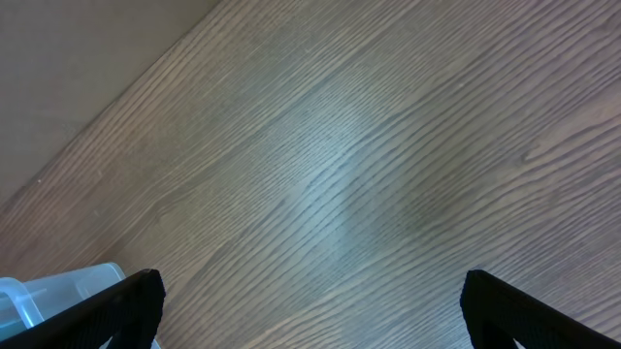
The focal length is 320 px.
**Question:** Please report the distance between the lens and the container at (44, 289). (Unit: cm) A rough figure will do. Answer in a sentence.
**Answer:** In this image, the depth of the container at (44, 289) is roughly 33cm.

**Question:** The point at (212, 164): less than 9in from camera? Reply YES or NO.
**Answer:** NO.

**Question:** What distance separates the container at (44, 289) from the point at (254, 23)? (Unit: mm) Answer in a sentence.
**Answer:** The distance of the container at (44, 289) from the point at (254, 23) is about 383mm.

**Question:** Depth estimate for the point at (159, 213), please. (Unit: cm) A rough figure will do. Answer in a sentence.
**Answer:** Seen from the camera, the point at (159, 213) lies at a depth of 42cm.

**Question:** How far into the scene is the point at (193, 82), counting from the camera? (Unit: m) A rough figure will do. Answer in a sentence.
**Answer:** Looking through the camera, the point at (193, 82) is about 0.41m away.

